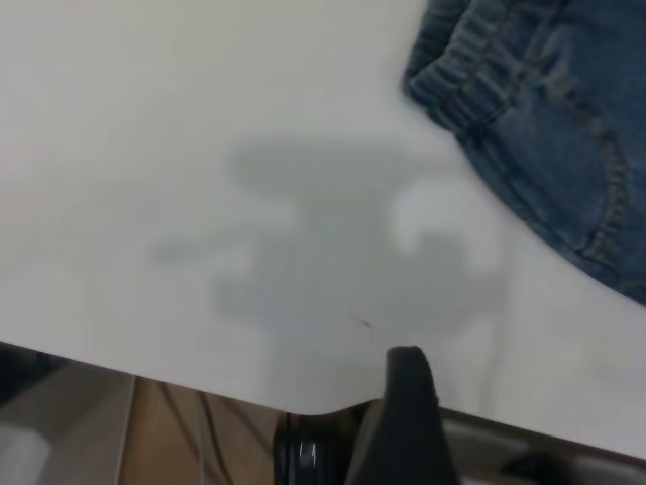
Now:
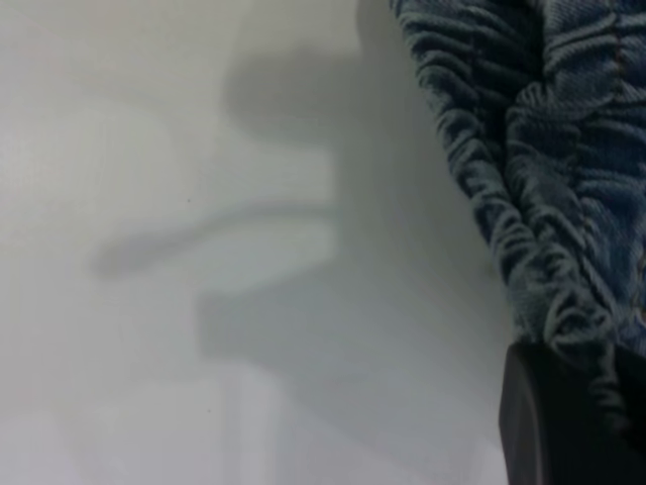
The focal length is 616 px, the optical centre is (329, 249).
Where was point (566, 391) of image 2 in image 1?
on the gripper
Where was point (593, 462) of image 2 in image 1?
on the gripper
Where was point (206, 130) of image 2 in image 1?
out of view
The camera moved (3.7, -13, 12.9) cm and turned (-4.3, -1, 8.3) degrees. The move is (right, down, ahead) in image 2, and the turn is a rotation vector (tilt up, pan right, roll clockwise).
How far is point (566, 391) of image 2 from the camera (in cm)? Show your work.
Same point in image 1: it moves with the camera, so can't triangulate
Depth ~ 10.6 cm
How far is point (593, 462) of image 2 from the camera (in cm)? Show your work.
Same point in image 1: it moves with the camera, so can't triangulate
Depth ~ 8.7 cm
